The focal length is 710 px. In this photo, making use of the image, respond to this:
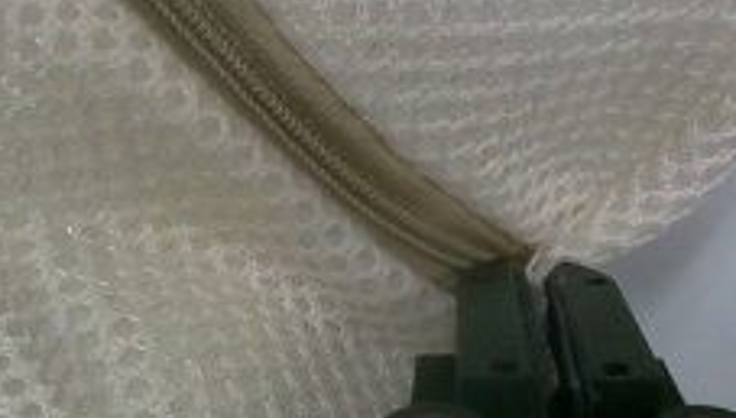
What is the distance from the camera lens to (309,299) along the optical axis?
0.12 m

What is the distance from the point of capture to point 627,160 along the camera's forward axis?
0.413 ft

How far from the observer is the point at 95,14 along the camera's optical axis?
10.5cm

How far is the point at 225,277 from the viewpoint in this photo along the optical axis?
0.402 ft

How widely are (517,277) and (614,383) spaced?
0.136ft

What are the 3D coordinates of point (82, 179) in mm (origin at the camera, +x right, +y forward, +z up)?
(-44, 117, 4)

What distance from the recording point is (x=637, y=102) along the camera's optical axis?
0.381 ft

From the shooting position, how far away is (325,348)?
0.12 m

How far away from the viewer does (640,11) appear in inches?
3.99

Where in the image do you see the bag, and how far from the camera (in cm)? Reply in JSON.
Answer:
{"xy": [179, 212], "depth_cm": 12.1}

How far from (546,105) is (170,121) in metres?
0.06

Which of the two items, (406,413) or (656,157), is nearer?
(406,413)

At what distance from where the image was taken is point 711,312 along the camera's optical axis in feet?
0.46

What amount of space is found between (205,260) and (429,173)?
4.1 centimetres

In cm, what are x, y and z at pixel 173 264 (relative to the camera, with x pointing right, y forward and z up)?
(-3.2, 12.2, -0.9)

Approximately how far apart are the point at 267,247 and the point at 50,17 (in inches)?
1.78

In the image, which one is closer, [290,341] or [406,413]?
[406,413]
